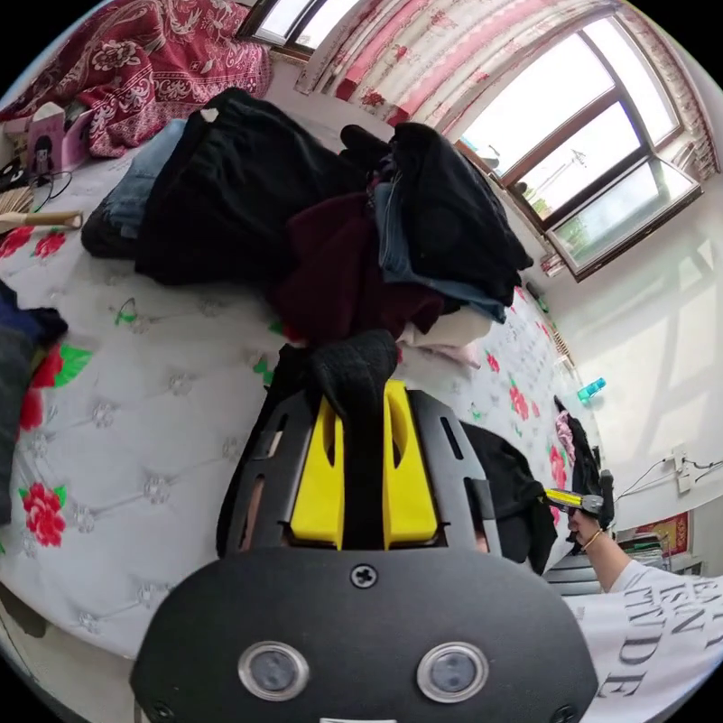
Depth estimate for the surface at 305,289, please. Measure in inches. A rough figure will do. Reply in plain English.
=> Along the camera's viewing axis, the surface at 305,289 is 15 inches out.
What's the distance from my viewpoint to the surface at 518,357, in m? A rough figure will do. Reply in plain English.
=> In camera coordinates, the surface at 518,357 has a depth of 1.01 meters.
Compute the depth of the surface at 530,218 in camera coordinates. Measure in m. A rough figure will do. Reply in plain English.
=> Seen from the camera, the surface at 530,218 lies at a depth of 1.64 meters.
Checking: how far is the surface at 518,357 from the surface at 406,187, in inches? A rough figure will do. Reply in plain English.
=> The distance separating the surface at 518,357 and the surface at 406,187 is roughly 36 inches.
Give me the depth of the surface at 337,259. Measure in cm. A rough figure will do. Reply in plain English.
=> The z-distance from the camera to the surface at 337,259 is 40 centimeters.
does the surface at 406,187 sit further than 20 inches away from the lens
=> no
